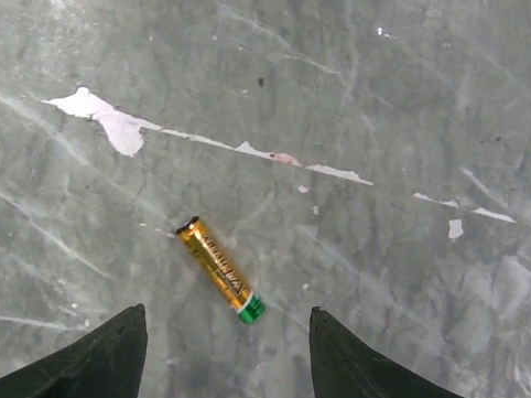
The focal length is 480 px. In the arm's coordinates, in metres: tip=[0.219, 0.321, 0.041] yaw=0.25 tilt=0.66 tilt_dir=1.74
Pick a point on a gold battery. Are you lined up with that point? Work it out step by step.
Gold battery: pixel (201, 241)
Spot straight below the gripper: (223, 301)
Offset right in the picture ≈ -0.008 m
Offset up in the picture ≈ 0.022 m
Picture right, in the arm's axes = (cos(yaw), sin(yaw)) = (cos(0.25), sin(0.25)) = (0.969, 0.247)
Picture up, in the arm's axes = (-sin(yaw), cos(yaw)) = (-0.247, 0.969)
Move = offset right × picture right + offset up × picture up = -0.008 × (0.969, 0.247) + 0.022 × (-0.247, 0.969) = (-0.013, 0.019) m
Target = tip + move = (0.219, 0.321) + (-0.013, 0.019) = (0.206, 0.340) m
Length of the move = √((-0.013)² + 0.019²) = 0.023 m
Lined up (within 0.02 m)? 0.023 ≥ 0.02, so no
